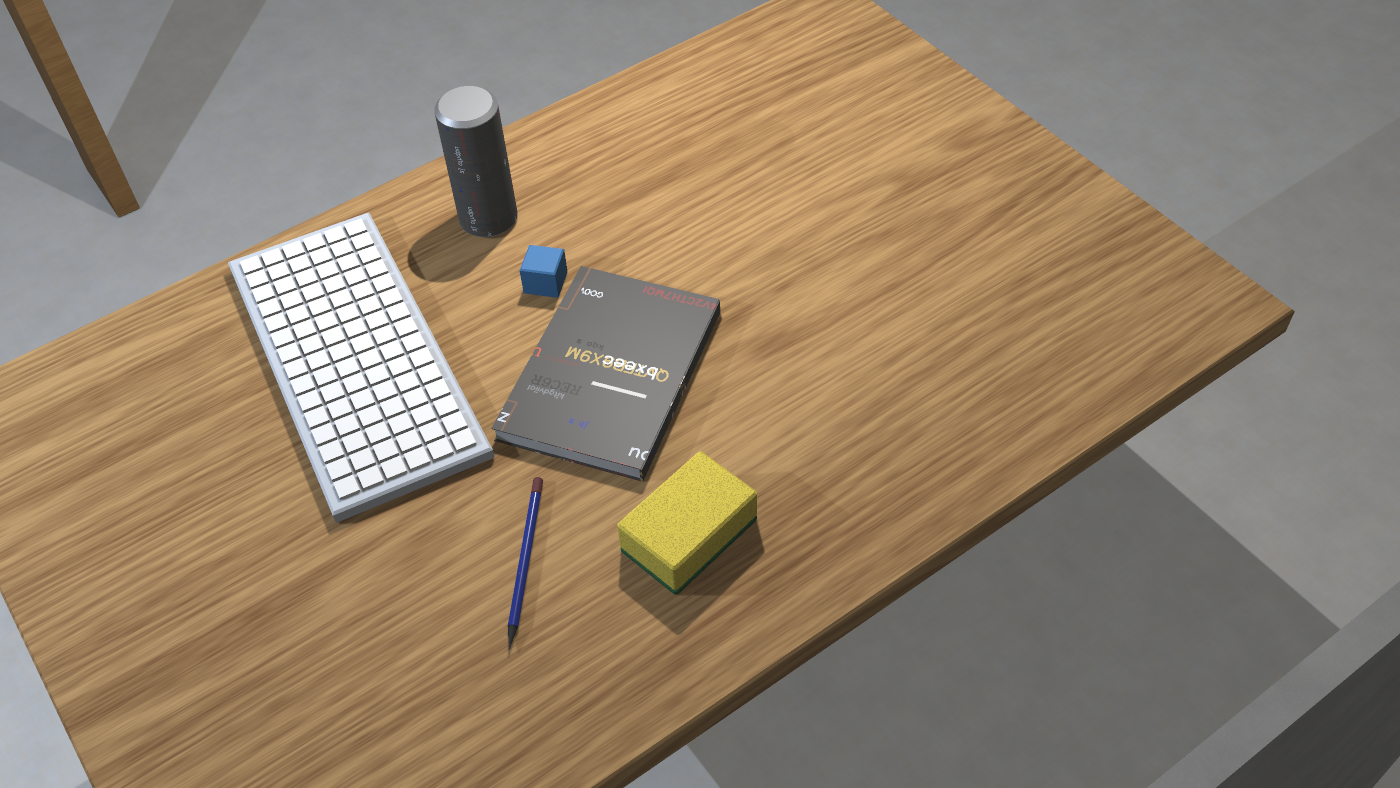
### Is the keyboard @ <358, 366> nearer the camera than the spot at pixel <548, 29>, or is it the reverse?
[a] the spot at pixel <548, 29>
[b] the keyboard @ <358, 366>
b

### How far away from the viewer does the pen @ <524, 559> sit?
[a] 1856 millimeters
[b] 1033 millimeters
b

### So how far away from us is the block @ <543, 271> in this picture?
[a] 788 millimeters
[b] 525 millimeters
[c] 1183 millimeters
c

### camera-to-spot at pixel <249, 33> minus camera-to-book @ <608, 373>?
[a] 1461 millimeters
[b] 798 millimeters
[c] 436 millimeters
a

### How far back from the lens is the spot at pixel <1229, 723>?
[a] 1433 millimeters
[b] 708 millimeters
b

### From where this photo was taken, how far away is the spot at pixel <502, 108>?
[a] 2438 millimeters
[b] 1041 millimeters
[c] 1593 millimeters
a

### From the camera, how far is the spot at pixel <133, 691>?
[a] 118 millimeters
[b] 485 millimeters
[c] 984 millimeters
[d] 239 millimeters
c

### I'd like the distance from the camera to the spot at pixel <252, 229>.
[a] 2268 millimeters
[b] 3879 millimeters
a

